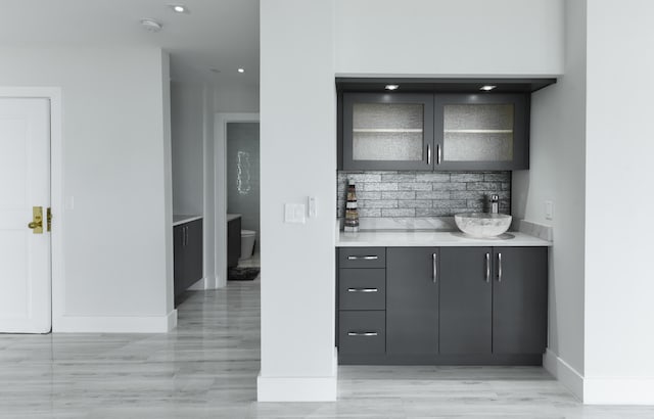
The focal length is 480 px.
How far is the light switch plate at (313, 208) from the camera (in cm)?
278.9
